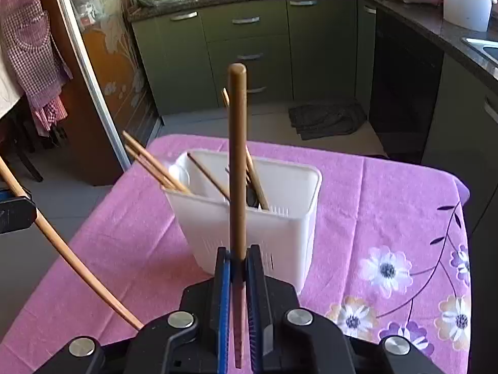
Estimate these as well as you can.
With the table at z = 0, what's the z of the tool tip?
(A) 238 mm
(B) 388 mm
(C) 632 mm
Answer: (A) 238 mm
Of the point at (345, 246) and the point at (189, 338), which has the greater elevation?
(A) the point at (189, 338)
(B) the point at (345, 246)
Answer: (A) the point at (189, 338)
